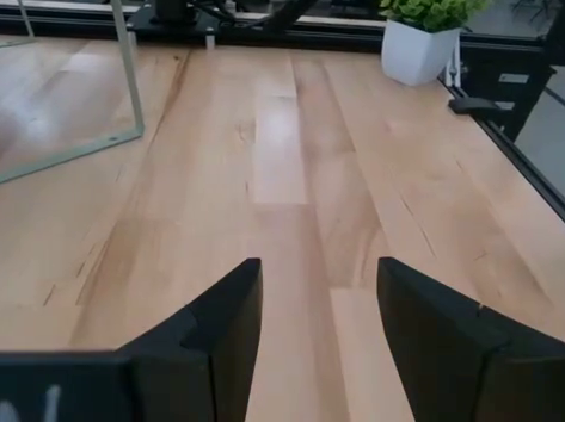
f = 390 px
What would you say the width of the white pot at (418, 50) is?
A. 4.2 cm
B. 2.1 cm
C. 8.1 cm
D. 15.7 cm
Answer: C. 8.1 cm
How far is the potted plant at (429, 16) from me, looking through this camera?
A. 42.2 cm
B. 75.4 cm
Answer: A. 42.2 cm
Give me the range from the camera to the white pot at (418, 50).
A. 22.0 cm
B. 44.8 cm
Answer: B. 44.8 cm
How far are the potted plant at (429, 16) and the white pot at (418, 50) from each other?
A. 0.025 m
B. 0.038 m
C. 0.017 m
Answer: B. 0.038 m
